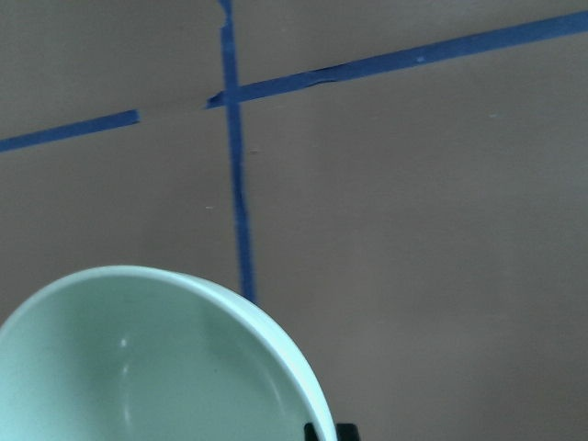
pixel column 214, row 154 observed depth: 27 centimeters
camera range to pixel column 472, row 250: 21 centimeters
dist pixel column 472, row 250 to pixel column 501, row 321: 4 centimeters
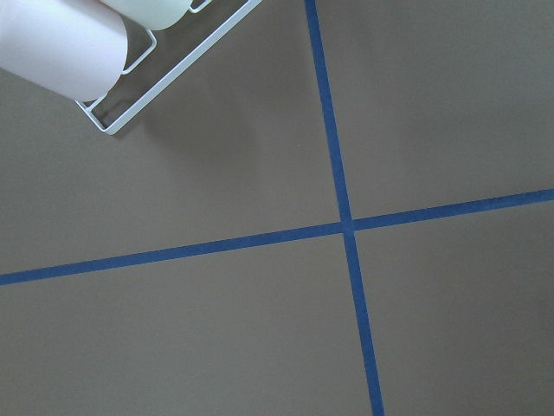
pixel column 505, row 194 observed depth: 34 centimeters
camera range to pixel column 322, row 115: 36 centimeters
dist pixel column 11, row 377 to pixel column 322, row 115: 38 centimeters
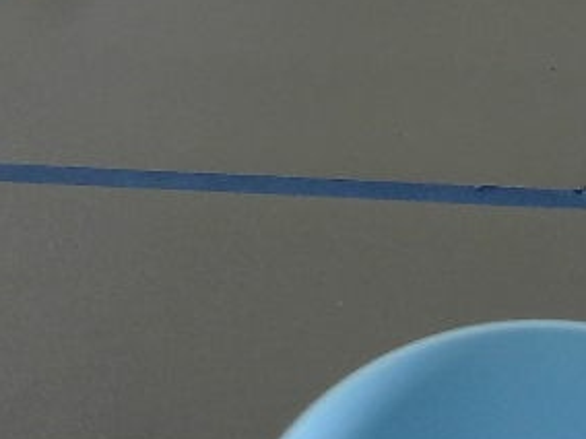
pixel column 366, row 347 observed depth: 26 centimeters
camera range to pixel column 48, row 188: 33 centimeters
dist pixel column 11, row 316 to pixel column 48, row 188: 6 centimeters
